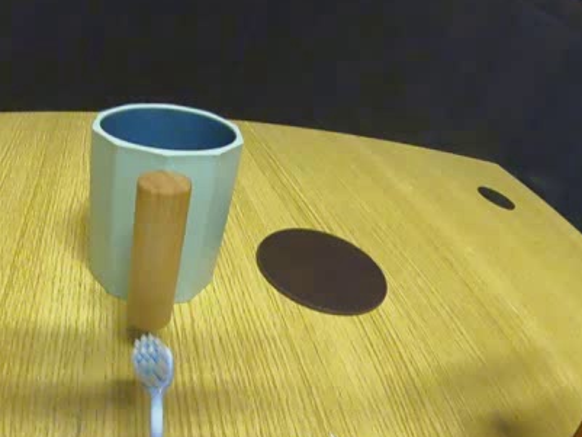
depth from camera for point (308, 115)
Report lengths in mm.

It's 610 mm away.

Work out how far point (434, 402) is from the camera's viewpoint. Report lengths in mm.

It's about 247 mm away.

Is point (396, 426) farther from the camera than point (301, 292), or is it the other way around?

Point (301, 292) is deeper.

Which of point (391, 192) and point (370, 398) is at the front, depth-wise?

Point (370, 398) is closest.

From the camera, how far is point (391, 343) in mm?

The camera is 282 mm from point (391, 343).

